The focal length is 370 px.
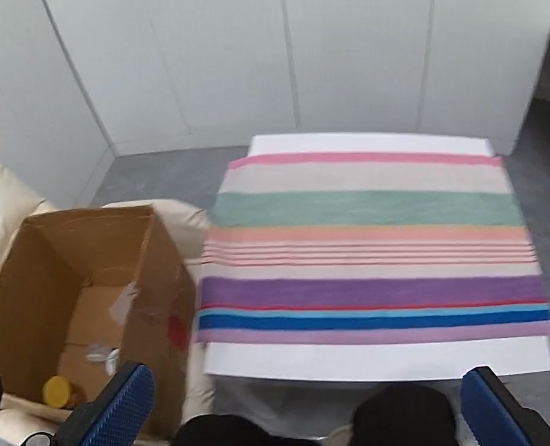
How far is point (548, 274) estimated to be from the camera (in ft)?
3.149

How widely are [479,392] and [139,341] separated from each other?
39.7 cm

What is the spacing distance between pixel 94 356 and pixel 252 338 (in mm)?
297

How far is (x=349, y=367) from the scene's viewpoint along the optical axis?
48.3 cm

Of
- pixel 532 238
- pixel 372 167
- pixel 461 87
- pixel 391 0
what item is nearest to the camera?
pixel 372 167

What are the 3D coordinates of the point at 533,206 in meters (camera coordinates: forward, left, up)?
(1.136, -0.959, 0.087)

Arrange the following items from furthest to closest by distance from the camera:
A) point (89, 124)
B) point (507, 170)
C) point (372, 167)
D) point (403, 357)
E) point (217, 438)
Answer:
point (89, 124), point (507, 170), point (372, 167), point (403, 357), point (217, 438)

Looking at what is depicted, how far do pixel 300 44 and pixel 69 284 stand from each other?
3.281 ft

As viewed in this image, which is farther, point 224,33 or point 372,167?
point 224,33

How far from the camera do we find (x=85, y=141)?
4.693 feet

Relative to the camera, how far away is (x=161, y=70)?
128.1 centimetres

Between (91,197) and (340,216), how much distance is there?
1.258m

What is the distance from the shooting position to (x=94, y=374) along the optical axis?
55.4 cm

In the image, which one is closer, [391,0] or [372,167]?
[372,167]

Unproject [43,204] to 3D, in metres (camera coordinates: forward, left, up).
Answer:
(0.666, 0.486, 0.050)

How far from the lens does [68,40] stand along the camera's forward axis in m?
1.174

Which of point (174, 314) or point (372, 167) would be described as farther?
point (372, 167)

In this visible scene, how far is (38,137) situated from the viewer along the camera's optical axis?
1146 mm

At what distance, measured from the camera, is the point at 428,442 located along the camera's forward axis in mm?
312

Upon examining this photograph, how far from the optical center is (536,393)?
0.748 meters

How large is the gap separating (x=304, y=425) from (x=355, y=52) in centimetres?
115.0

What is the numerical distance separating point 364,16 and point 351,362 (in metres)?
1.028

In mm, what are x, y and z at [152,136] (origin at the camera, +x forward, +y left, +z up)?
(1549, 545, 393)
